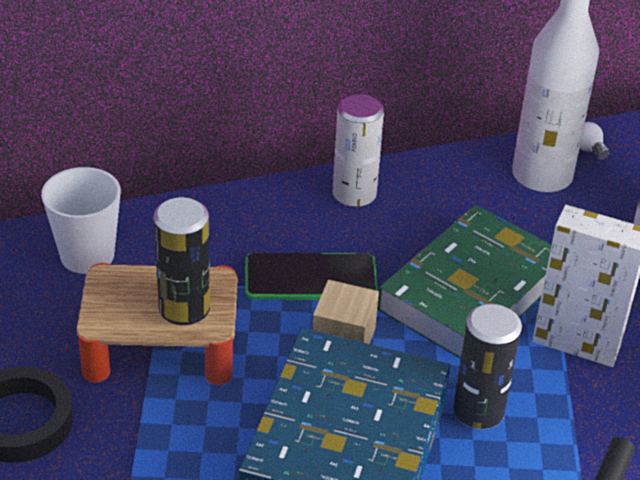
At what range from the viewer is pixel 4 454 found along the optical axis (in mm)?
1353

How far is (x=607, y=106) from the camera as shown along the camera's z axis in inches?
79.81

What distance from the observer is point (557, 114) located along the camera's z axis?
1.624 m

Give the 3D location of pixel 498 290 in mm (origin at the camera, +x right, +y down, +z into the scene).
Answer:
(195, 55, 1514)

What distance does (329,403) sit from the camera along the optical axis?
4.438 ft

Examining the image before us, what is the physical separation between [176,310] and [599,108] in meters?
0.875

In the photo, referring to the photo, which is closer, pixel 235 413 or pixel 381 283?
pixel 235 413

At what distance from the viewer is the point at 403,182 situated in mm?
1705

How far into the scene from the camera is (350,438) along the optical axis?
132.1 centimetres

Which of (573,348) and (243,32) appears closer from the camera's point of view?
(573,348)

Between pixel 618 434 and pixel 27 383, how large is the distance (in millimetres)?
606

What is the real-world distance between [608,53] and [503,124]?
0.580 feet

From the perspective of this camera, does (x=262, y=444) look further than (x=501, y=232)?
No

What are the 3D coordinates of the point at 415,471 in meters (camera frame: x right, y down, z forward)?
(0.089, 0.216, 1.294)

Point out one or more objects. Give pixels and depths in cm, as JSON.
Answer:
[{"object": "cube", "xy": [346, 312], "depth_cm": 145.1}, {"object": "phone", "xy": [305, 274], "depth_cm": 156.0}]

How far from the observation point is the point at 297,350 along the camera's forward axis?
140.3cm

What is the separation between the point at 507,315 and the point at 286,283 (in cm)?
29.9

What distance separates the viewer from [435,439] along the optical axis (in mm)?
1400
